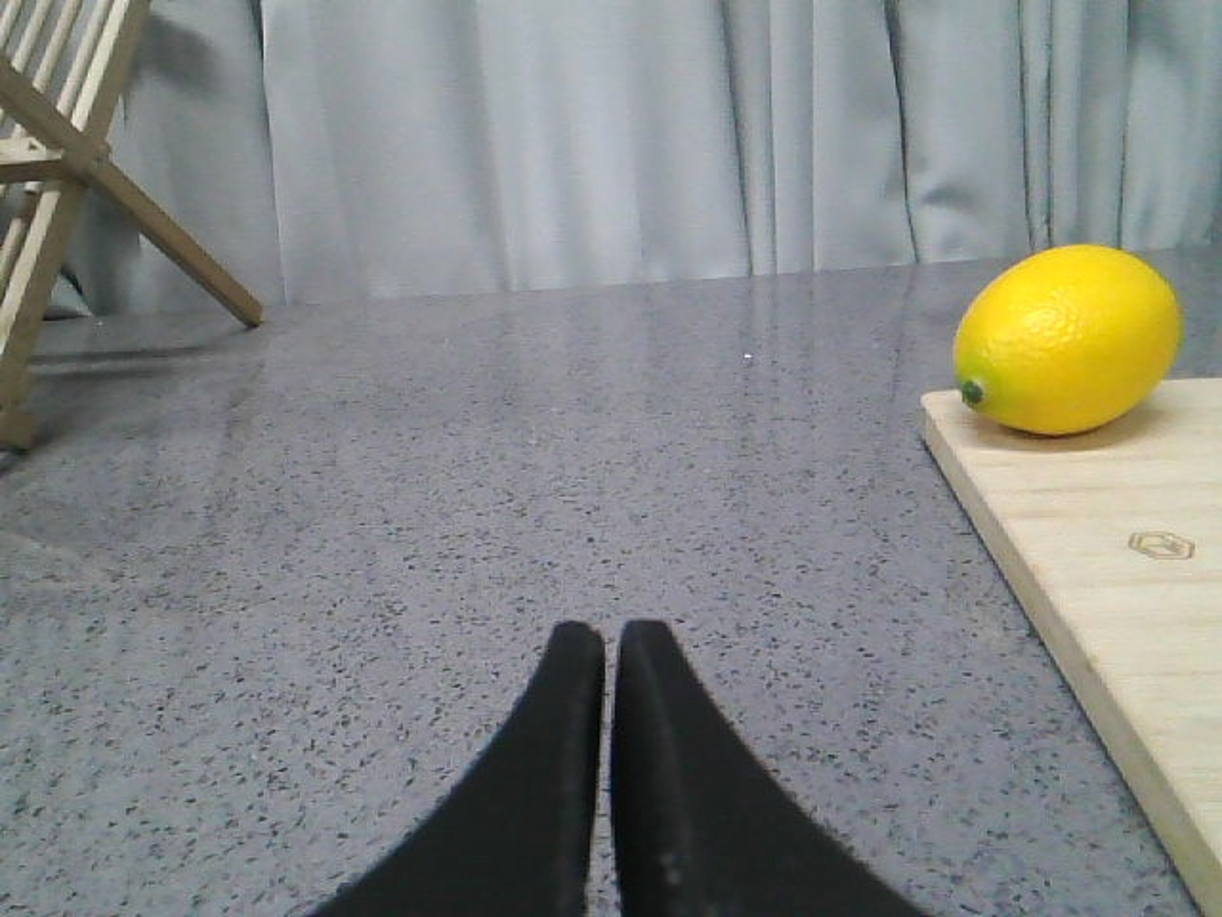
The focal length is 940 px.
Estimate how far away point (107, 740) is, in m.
0.269
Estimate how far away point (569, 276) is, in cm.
75.0
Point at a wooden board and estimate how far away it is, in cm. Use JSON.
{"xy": [1125, 633], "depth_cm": 24.1}
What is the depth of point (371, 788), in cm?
24.1
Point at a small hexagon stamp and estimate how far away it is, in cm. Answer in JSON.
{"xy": [1158, 547], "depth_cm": 27.7}
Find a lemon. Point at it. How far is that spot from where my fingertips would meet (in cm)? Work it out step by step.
Where the fingertips would meet: at (609, 687), depth ≈ 11.6 cm
Lemon: at (1064, 337), depth ≈ 32.3 cm
Forward = object depth - fingertip depth = 32.3 - 11.6 = 20.7 cm
Right of the fingertips ≈ 15.4 cm
Down from the fingertips ≈ -6.1 cm
Distance = √(forward² + right² + down²) = √(20.7² + 15.4² + (-6.1)²) = 26.5 cm
